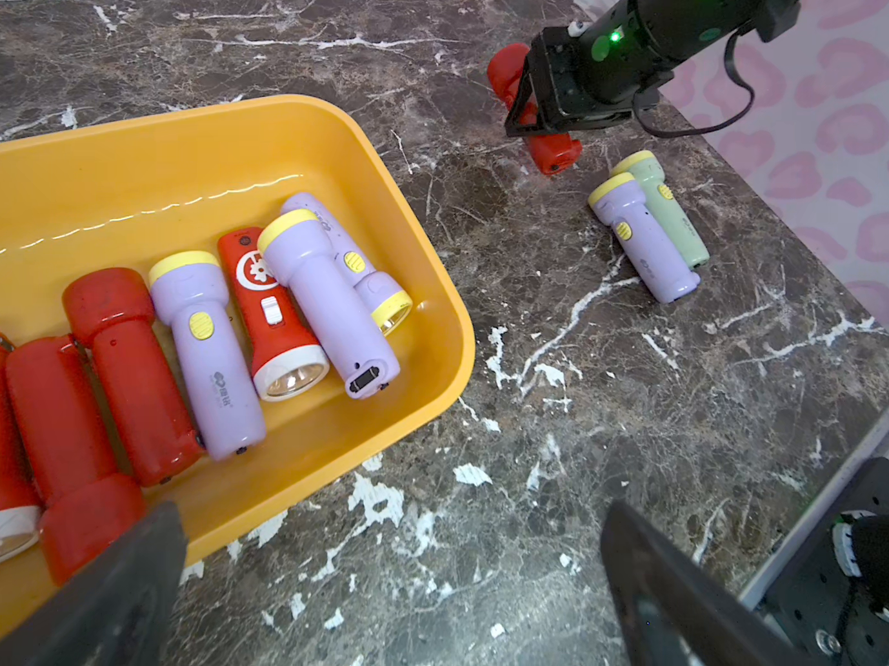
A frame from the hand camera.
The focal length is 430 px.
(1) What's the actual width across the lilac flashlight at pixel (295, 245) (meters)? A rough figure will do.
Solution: about 0.03 m
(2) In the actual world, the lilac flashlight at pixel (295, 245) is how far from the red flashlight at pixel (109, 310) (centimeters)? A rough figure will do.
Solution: about 11 cm
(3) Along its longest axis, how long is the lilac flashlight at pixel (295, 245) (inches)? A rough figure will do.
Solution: about 5 in
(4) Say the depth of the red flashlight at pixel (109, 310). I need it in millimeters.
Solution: about 254 mm
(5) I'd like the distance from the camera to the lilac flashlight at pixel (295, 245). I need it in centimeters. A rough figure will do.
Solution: about 28 cm
